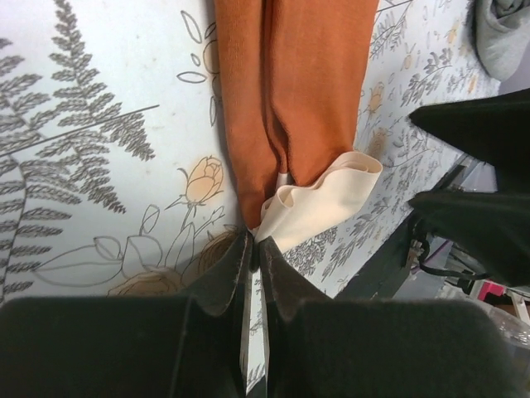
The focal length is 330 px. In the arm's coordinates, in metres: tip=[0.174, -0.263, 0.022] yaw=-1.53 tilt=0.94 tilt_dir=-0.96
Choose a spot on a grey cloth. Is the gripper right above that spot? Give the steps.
Grey cloth: pixel (503, 20)
Going straight down, the gripper lands at: (255, 241)
Offset right in the image ≈ 0.288 m
Offset up in the image ≈ 0.106 m
Image right, in the arm's axes = (cos(yaw), sin(yaw)) = (cos(-1.53), sin(-1.53)) = (0.041, -0.999)
Image up, in the arm's axes = (-sin(yaw), cos(yaw)) = (0.999, 0.041)
Move = offset right × image right + offset up × image up = 0.288 × (0.041, -0.999) + 0.106 × (0.999, 0.041) = (0.118, -0.283) m
New position = tip + move = (0.174, -0.263) + (0.118, -0.283) = (0.292, -0.546) m
Length of the move = √(0.118² + (-0.283)²) = 0.307 m
Lined up (within 0.02 m)? 0.307 ≥ 0.02, so no
